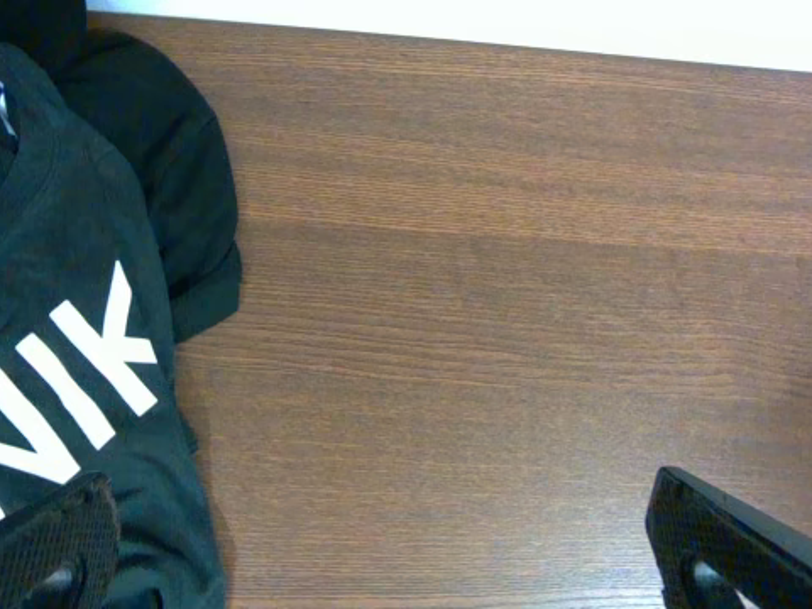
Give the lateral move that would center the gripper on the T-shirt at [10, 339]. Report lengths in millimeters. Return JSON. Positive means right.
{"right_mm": -232}
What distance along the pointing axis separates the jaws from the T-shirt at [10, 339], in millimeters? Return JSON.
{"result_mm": 222}
